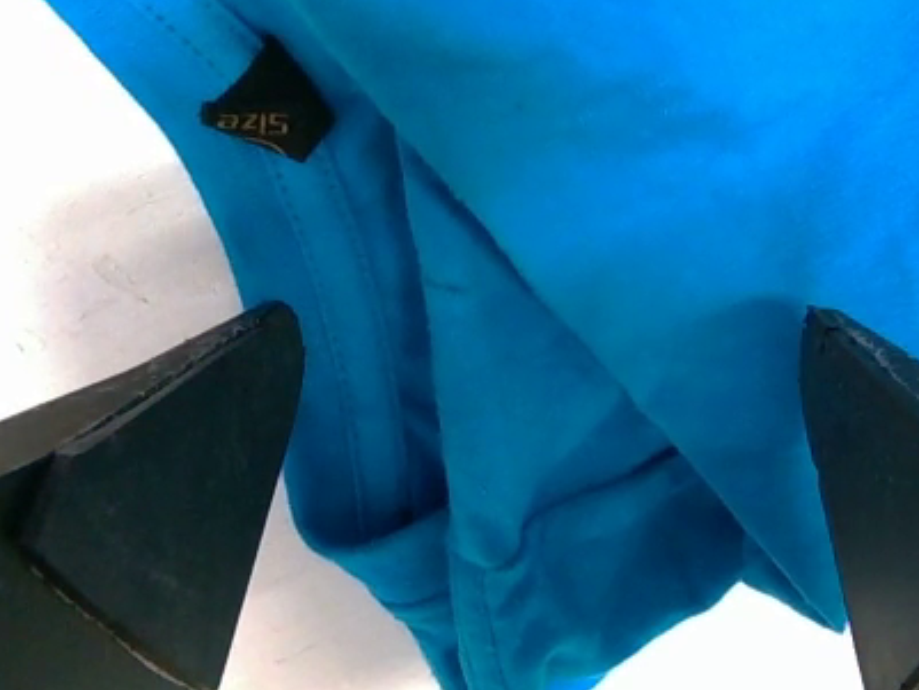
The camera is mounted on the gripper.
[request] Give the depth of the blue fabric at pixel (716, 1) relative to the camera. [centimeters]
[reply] 14 centimeters.
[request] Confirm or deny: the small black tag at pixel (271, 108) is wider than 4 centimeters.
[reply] Nope.
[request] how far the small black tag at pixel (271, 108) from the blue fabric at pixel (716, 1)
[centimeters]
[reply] 7 centimeters.
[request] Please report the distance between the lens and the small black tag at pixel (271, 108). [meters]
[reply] 0.13 meters.
